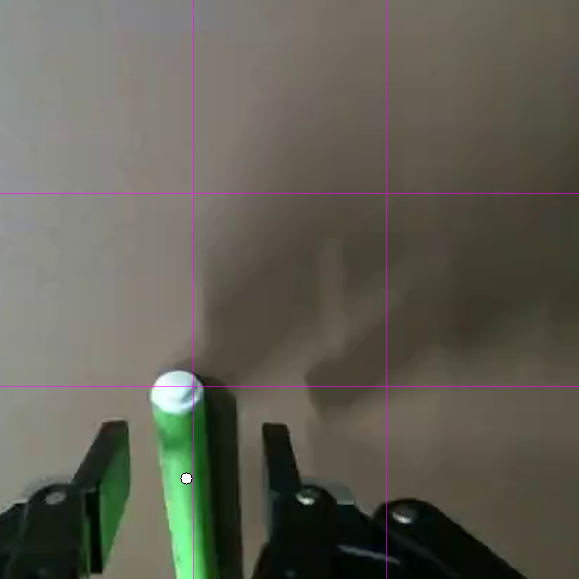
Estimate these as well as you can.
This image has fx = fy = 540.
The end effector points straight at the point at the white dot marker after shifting 0.4 centimetres to the left and 1.5 centimetres down.
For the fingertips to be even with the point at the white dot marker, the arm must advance 1.0 centimetres.
